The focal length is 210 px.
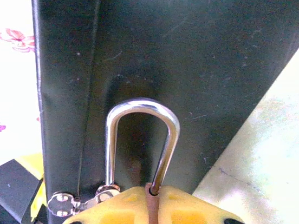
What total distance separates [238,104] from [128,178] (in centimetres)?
6.3

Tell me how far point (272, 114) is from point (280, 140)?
1.1cm

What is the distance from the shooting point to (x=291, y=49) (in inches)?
3.01

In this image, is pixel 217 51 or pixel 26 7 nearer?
pixel 217 51

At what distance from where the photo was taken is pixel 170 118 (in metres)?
0.070

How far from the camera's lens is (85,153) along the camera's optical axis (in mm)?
88

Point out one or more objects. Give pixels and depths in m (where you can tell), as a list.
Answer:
- small metal ring [106, 191]
- padlock [142, 106]: 0.067 m

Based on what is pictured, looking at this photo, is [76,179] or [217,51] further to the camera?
[76,179]

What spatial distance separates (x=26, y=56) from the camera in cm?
65.3

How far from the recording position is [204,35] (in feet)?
0.228

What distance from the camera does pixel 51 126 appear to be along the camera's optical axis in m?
0.075

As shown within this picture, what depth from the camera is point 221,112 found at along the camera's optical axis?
0.091 metres

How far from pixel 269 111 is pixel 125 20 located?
0.218 feet

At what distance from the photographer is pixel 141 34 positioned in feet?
0.215

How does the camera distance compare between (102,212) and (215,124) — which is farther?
(215,124)

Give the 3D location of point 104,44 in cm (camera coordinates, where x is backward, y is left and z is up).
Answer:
(-6.5, 1.4, 2.0)

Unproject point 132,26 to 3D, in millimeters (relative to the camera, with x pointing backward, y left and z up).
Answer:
(-64, 5, 26)

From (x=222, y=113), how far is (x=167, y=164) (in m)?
0.034
